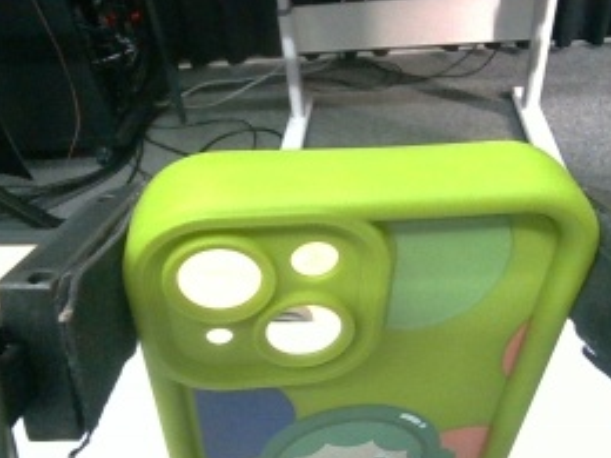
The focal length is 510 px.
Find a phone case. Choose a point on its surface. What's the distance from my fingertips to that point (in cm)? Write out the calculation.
Where the fingertips would meet: pixel (342, 214), depth ≈ 11.2 cm
Phone case: pixel (353, 280), depth ≈ 7.8 cm
Forward = object depth - fingertip depth = 7.8 - 11.2 = -3.4 cm
Right of the fingertips ≈ -0.1 cm
Down from the fingertips ≈ 0.8 cm
Straight-line distance = √(forward² + right² + down²) = √((-3.4)² + (-0.1)² + 0.8²) = 3.5 cm
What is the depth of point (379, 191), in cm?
7.3
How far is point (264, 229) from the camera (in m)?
0.074
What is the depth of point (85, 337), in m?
0.069
